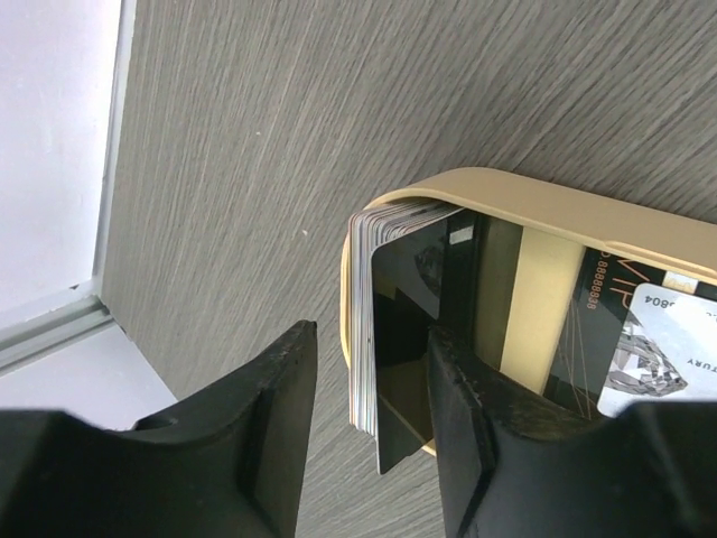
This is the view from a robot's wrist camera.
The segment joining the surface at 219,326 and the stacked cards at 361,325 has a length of 23 centimeters.
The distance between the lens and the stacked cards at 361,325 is 14 centimeters.
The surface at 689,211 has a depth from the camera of 14 centimeters.
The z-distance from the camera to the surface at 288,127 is 23 centimeters.
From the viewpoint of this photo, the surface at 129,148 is 33 centimeters away.
